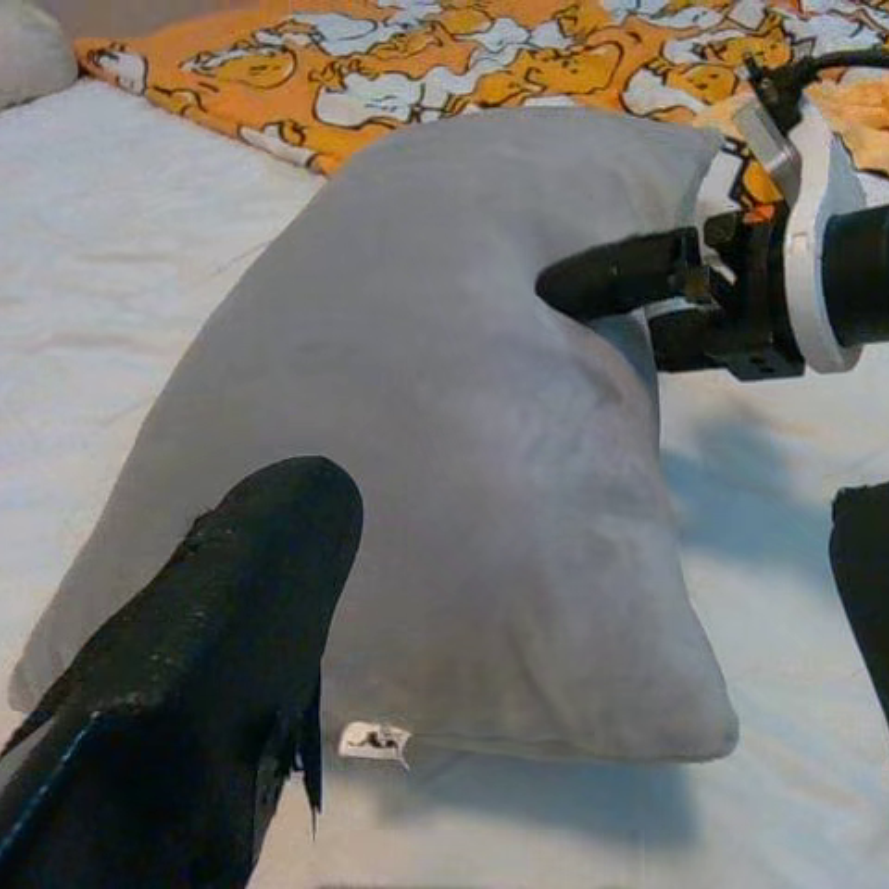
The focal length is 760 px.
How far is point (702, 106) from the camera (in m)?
0.77
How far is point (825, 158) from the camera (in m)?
0.26
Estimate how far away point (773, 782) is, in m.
0.30
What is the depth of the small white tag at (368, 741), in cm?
28.1
